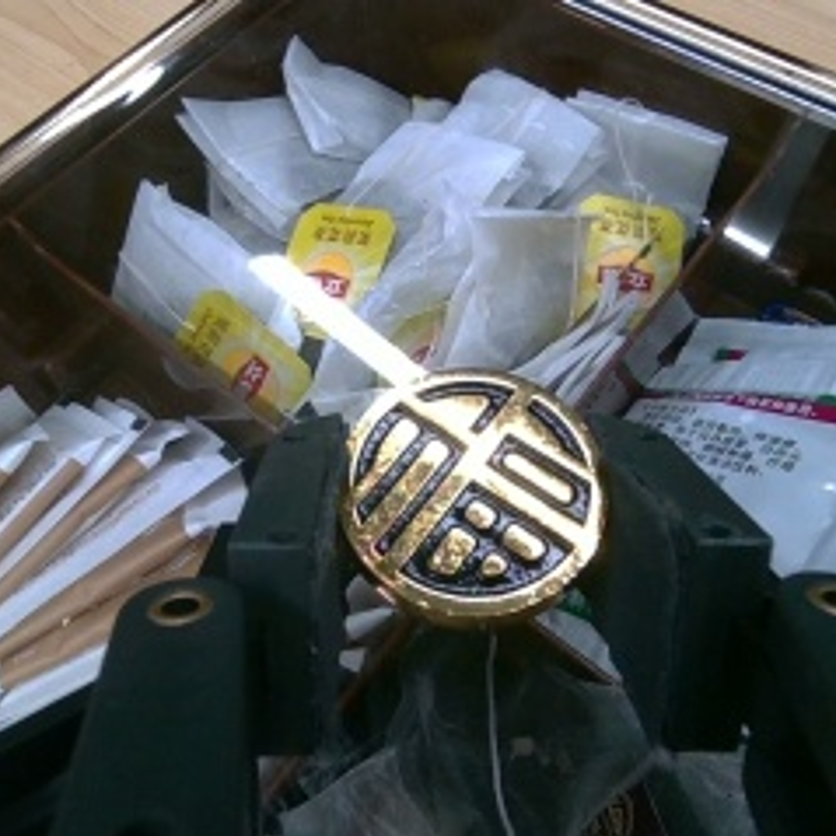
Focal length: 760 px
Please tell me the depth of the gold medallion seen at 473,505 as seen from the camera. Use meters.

0.088

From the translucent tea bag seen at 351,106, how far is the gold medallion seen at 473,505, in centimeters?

14.6

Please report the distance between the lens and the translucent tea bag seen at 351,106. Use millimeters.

199

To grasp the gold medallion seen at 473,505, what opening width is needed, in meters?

0.030

